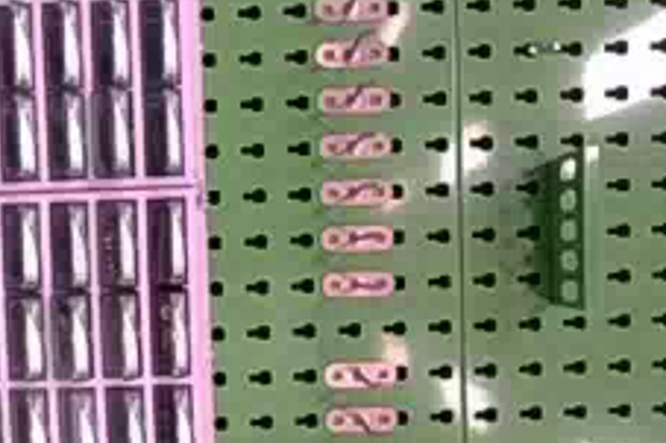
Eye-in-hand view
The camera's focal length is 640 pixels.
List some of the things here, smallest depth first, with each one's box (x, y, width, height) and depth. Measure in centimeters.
- shiny metal part: [12, 299, 35, 79]; 55.0 cm
- pink plastic hook plate: [317, 35, 73, 35]; 68.8 cm
- pink plastic hook plate: [320, 85, 73, 29]; 69.0 cm
- pink plastic hook plate: [320, 132, 73, 29]; 69.1 cm
- pink plastic hook plate: [320, 179, 79, 29]; 69.3 cm
- pink plastic hook plate: [323, 273, 73, 26]; 69.4 cm
- pink plastic hook plate: [323, 226, 73, 26]; 69.5 cm
- pink plastic hook plate: [326, 361, 76, 29]; 69.9 cm
- pink plastic hook plate: [326, 408, 73, 29]; 70.0 cm

